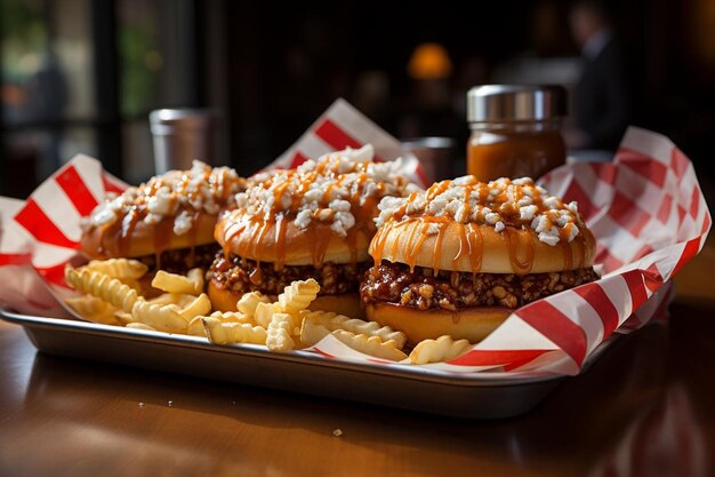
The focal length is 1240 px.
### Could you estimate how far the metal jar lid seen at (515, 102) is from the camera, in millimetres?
About 671 millimetres.

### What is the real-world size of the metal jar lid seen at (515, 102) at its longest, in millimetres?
About 53 millimetres.

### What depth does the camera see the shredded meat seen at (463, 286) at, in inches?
About 20.3 inches.

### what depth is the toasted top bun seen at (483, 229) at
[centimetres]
About 51.5 centimetres.

